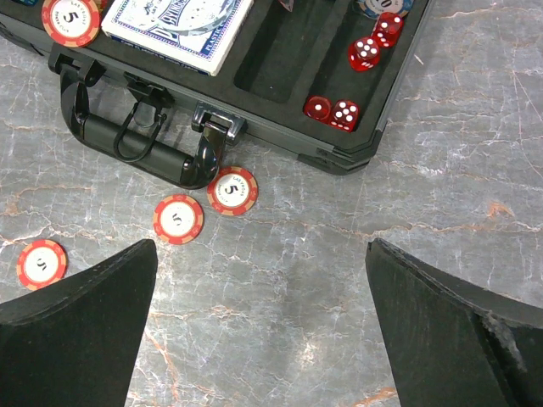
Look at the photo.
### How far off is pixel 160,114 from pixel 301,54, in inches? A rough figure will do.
5 in

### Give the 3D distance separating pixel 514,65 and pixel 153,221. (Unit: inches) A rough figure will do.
13 in

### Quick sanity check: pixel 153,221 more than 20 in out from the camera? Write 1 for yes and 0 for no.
0

